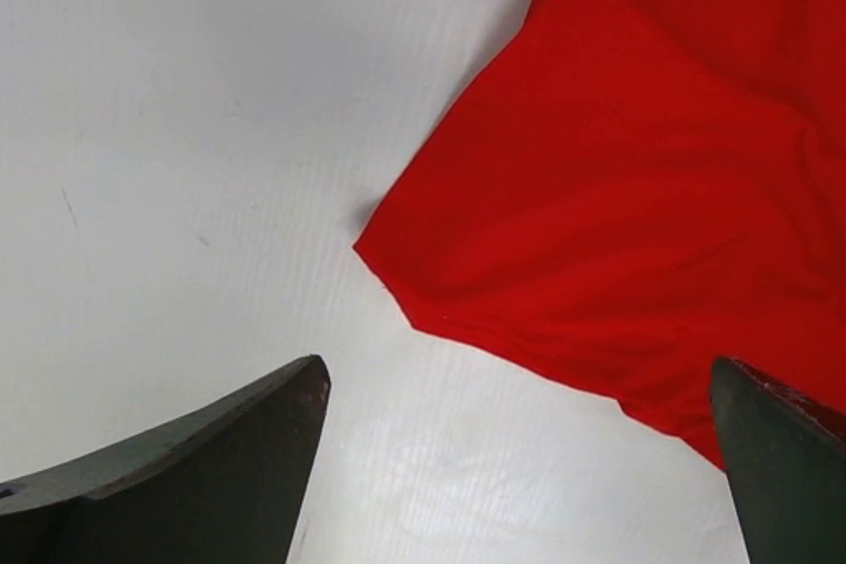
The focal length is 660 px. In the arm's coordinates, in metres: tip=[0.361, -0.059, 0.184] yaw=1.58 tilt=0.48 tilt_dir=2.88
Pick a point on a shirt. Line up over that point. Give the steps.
Shirt: pixel (785, 168)
Going straight down, the gripper lands at: (461, 185)
Gap right in the picture ≈ 0.158 m
Gap up in the picture ≈ 0.003 m
Picture right, in the arm's axes = (cos(yaw), sin(yaw)) = (cos(1.58), sin(1.58)) = (-0.009, 1.000)
Picture up, in the arm's axes = (-sin(yaw), cos(yaw)) = (-1.000, -0.009)
Move = gap right * picture right + gap up * picture up = 0.158 * (-0.009, 1.000) + 0.003 * (-1.000, -0.009) = (-0.004, 0.158) m
New position = tip + move = (0.361, -0.059) + (-0.004, 0.158) = (0.357, 0.099) m
Length of the move = sqrt((-0.004)^2 + 0.158^2) = 0.158 m
Already lined up (within 0.02 m)? 0.158 >= 0.02, so no
